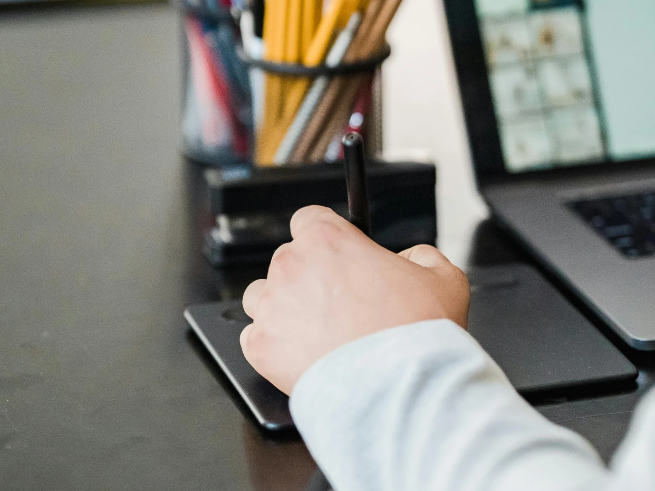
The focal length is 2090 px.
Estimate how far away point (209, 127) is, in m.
1.394
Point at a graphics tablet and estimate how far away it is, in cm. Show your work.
Position in the image: (497, 324)
Edge pixels: (210, 354), (604, 339)
Span in the image = sqrt((604 - 210)^2 + (354 - 339)^2) = 394 px
Actual span: about 20.8 cm
Distance from the camera = focal length * actual span / span in the image = 2090 * 20.8 / 394 = 110.3 cm
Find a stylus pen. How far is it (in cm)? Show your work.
Position in the image: (357, 181)
Edge pixels: (350, 132), (365, 234)
Span in the image = sqrt((365 - 350)^2 + (234 - 132)^2) = 103 px
Actual span: about 5.2 cm
Distance from the camera = focal length * actual span / span in the image = 2090 * 5.2 / 103 = 105.5 cm
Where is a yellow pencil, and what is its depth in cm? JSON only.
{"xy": [276, 28], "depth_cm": 126.0}
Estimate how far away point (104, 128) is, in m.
1.458
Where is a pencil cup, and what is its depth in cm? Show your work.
Position in the image: (214, 87)
Edge pixels: (205, 3), (223, 165)
Span in the image = sqrt((223 - 205)^2 + (165 - 3)^2) = 163 px
Actual span: about 10.8 cm
Distance from the camera = focal length * actual span / span in the image = 2090 * 10.8 / 163 = 138.5 cm
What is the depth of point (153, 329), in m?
1.144
